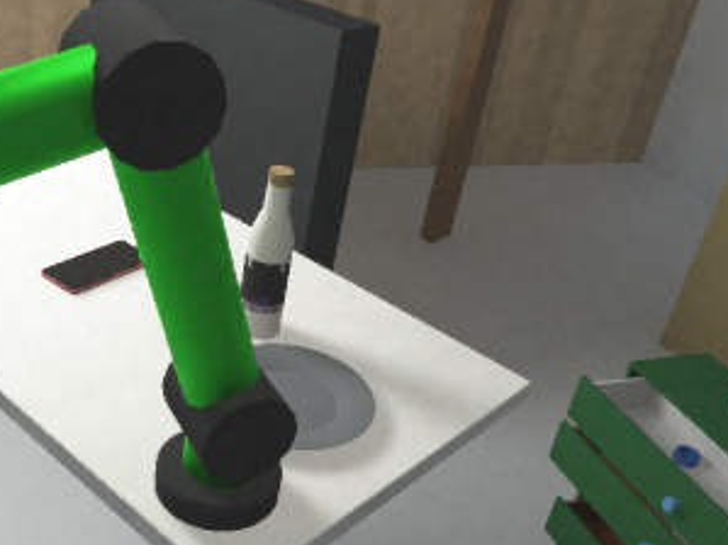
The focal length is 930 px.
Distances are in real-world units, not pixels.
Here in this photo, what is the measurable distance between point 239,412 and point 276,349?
34.1 centimetres

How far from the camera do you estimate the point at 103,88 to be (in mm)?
627

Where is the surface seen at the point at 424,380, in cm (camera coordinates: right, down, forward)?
(7.5, 13.9, 122.0)

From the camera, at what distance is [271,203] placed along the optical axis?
1.151 m

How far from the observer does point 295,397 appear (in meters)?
1.127

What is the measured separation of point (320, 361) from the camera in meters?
1.190

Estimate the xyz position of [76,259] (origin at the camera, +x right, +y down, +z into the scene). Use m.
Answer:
(-0.412, -0.019, 1.303)

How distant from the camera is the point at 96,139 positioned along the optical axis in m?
0.656

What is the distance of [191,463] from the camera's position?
3.017ft

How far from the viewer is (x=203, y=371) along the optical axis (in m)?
0.834

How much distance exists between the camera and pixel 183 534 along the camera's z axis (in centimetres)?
90.3

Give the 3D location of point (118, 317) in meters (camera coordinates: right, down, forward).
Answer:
(-0.326, 0.060, 1.209)

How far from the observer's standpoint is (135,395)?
3.526 feet
